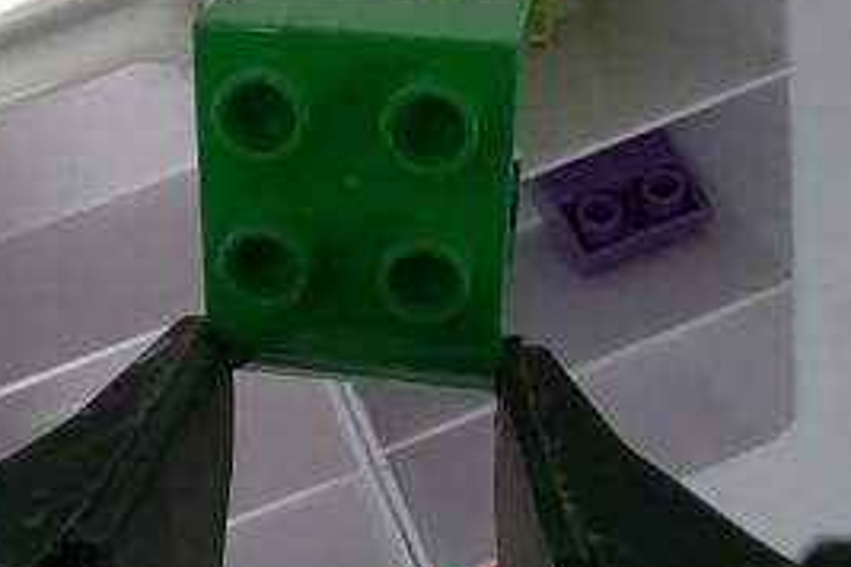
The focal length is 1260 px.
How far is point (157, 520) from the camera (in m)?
0.103
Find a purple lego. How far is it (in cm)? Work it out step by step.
Pixel: (629, 199)
Edge pixels: (553, 233), (691, 174)
Size in the image = sqrt((691 - 553)**2 + (233 - 174)**2) = 150 px
Physical size ~ 3.4 cm
Distance = focal length * physical size / size in the image = 1260 * 3.4 / 150 = 28.6 cm
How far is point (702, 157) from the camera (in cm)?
28.0
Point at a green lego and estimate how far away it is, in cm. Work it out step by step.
Pixel: (355, 103)
Edge pixels: (202, 169), (510, 189)
Size in the image = sqrt((510 - 202)**2 + (189 - 169)**2) = 309 px
Physical size ~ 3.1 cm
Distance = focal length * physical size / size in the image = 1260 * 3.1 / 309 = 12.6 cm
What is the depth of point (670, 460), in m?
0.298
